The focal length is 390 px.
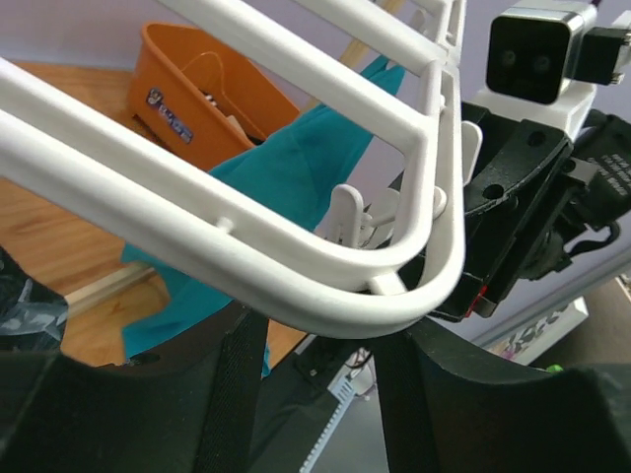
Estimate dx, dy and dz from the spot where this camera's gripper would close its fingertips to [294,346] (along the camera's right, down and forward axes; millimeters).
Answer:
(-46, 163, 509)

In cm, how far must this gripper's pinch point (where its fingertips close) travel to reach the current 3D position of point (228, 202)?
7.7

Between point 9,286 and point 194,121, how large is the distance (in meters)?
0.403

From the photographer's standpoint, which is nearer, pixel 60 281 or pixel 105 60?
pixel 60 281

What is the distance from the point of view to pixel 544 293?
0.791m

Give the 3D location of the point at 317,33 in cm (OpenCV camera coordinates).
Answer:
(-0.9, -46.1, 85.7)

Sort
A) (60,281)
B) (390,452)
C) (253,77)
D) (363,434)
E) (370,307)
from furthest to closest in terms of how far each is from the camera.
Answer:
1. (253,77)
2. (363,434)
3. (60,281)
4. (390,452)
5. (370,307)

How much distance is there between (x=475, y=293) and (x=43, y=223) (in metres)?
0.569

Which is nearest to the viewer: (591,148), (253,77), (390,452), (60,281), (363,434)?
(390,452)

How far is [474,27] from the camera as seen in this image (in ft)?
2.307

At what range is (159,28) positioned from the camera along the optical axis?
2.326 ft

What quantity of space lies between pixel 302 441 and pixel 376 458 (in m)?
0.152

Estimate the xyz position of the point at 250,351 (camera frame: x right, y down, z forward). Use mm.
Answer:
(-21, 32, 111)

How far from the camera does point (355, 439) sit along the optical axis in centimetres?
62.0

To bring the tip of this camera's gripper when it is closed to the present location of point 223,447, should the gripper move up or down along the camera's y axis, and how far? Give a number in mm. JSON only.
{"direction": "down", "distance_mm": 25}

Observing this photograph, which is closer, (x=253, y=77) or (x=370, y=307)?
(x=370, y=307)

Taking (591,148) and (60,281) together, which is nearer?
(591,148)

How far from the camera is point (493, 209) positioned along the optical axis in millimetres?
171

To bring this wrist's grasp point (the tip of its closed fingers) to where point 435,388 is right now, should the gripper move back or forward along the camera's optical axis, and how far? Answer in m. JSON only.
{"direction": "back", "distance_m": 0.080}

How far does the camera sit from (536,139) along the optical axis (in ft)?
0.574

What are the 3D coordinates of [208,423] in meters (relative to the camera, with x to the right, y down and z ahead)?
(-0.021, 0.034, 0.071)

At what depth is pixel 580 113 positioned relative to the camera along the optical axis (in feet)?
0.639

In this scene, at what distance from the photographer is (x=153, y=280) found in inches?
22.51

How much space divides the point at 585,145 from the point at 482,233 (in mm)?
114

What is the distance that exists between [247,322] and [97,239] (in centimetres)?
53.9

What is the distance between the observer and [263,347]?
13.6cm

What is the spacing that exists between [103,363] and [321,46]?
759 millimetres
